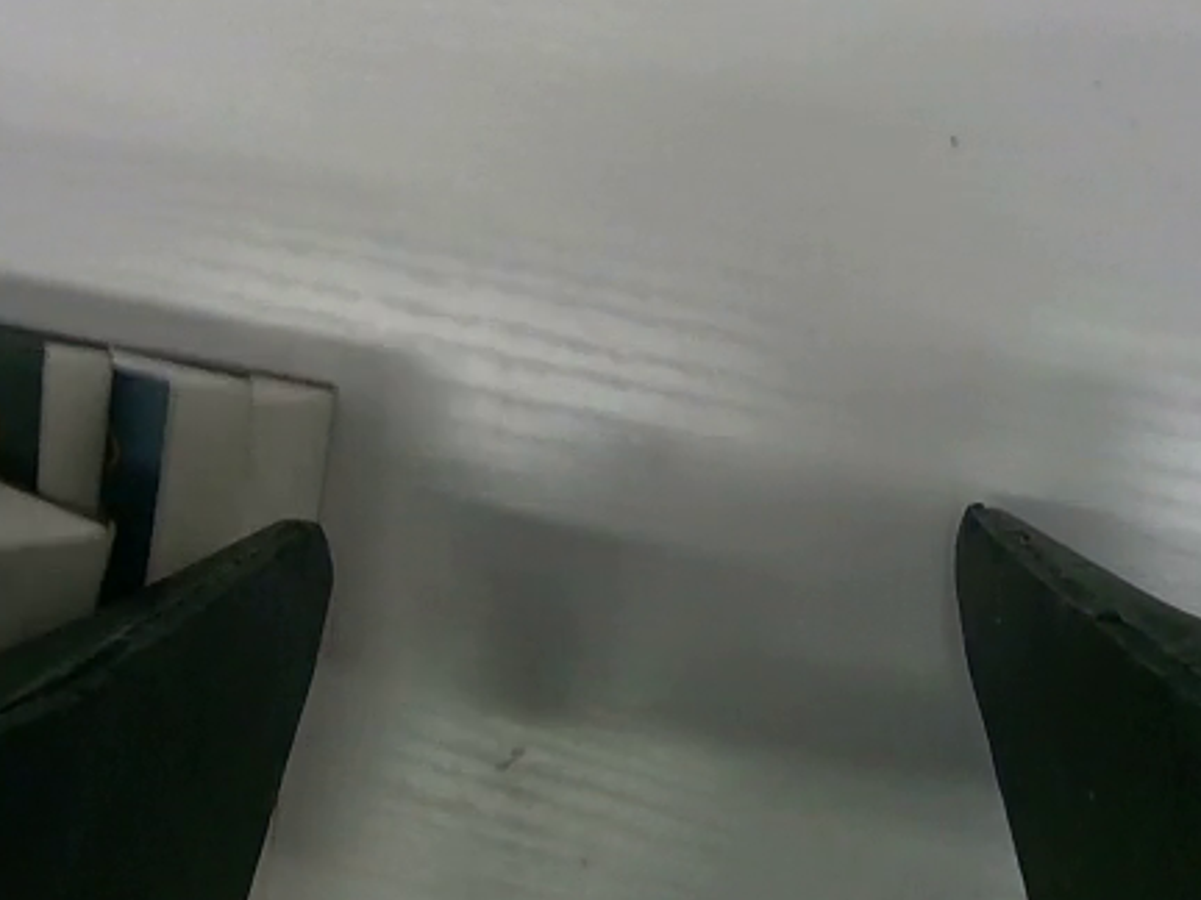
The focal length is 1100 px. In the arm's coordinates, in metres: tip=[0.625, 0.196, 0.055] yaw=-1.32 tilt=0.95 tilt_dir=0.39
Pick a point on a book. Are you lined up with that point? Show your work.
Book: at (1, 398)
Spot straight below the gripper: (659, 536)
Gap right in the picture ≈ -0.062 m
Gap up in the picture ≈ 0.019 m
Picture right, in the arm's axes = (cos(yaw), sin(yaw)) = (cos(-1.32), sin(-1.32)) = (0.248, -0.969)
Picture up, in the arm's axes = (-sin(yaw), cos(yaw)) = (0.969, 0.248)
Move = gap right × picture right + gap up × picture up = -0.062 × (0.248, -0.969) + 0.019 × (0.969, 0.248) = (0.003, 0.065) m
Target = tip + move = (0.625, 0.196) + (0.003, 0.065) = (0.628, 0.261) m
Length of the move = √(0.003² + 0.065²) = 0.065 m
Lined up (within 0.02 m)? 0.065 ≥ 0.02, so no
